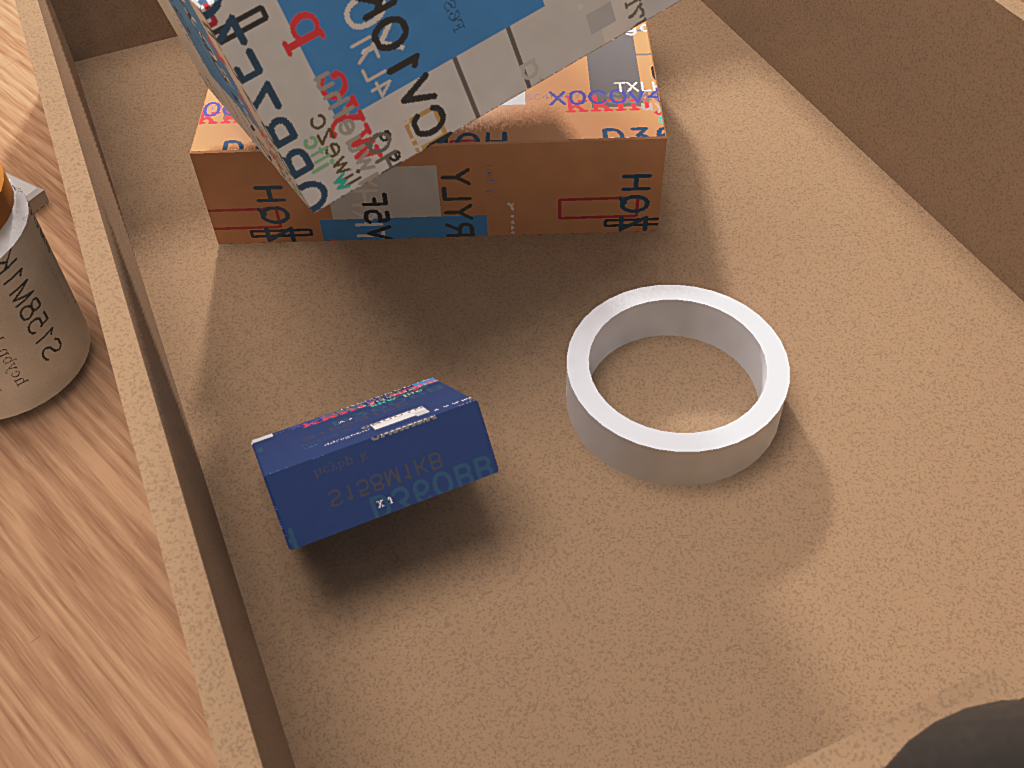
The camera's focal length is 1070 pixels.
For the spot at pixel (59, 418) and the spot at pixel (919, 602), how much farther from the camera is the first? No need to be exact. -> 7 centimeters.
Could you estimate how far the box seen at (373, 459) is from the camera? No need to be exact. -> 38 centimeters.
Please report the distance between the lens and the spot at pixel (699, 231). No need to be exact. -> 55 centimeters.
How far off is the spot at pixel (56, 426) from whoever took this picture? No need to be exact. -> 48 centimeters.
Where along the depth axis is the spot at pixel (234, 170), counting from the camera? No need to be exact. -> 51 centimeters.
